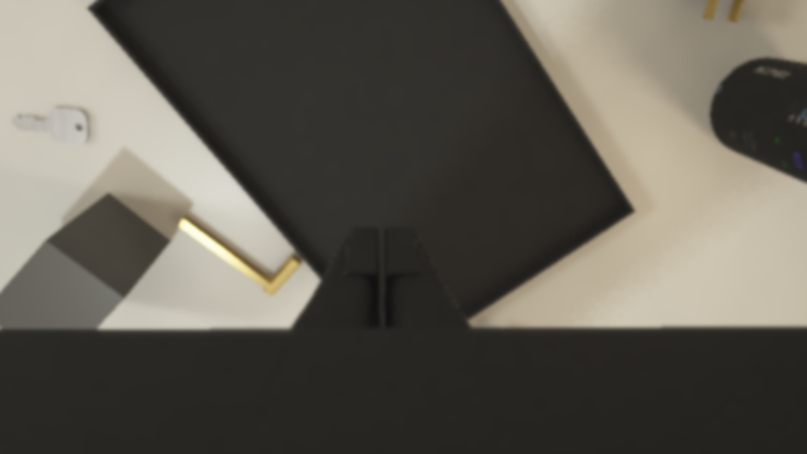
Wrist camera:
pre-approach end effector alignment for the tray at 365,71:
9 millimetres to the left, 13 millimetres up
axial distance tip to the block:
140 millimetres
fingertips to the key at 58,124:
262 millimetres
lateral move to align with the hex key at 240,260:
80 millimetres to the left
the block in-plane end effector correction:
136 millimetres to the left, 67 millimetres down
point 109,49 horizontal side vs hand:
Left
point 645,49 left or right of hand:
Right
